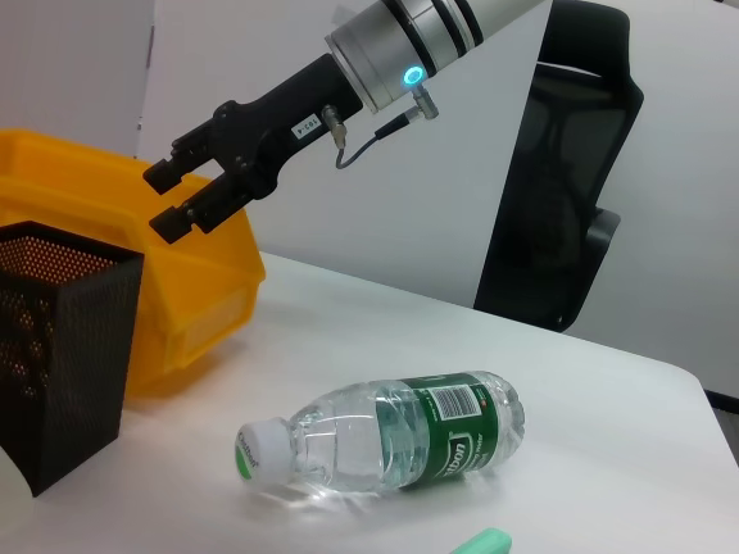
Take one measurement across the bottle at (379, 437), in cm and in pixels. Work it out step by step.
True span ≈ 5.8 cm
Edge pixels: (371, 382), (387, 488)
Apparent span = √((387 - 371)² + (488 - 382)²) = 107 px
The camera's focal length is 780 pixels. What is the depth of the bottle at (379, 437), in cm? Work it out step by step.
Depth = focal length · true span / apparent span = 780 · 5.8 / 107 = 42.3 cm
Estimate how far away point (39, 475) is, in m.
0.38
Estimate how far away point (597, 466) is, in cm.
53.7
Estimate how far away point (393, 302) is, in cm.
78.0
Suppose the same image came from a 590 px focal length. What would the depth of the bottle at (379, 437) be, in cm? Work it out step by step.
Depth = focal length · true span / apparent span = 590 · 5.8 / 107 = 32.0 cm
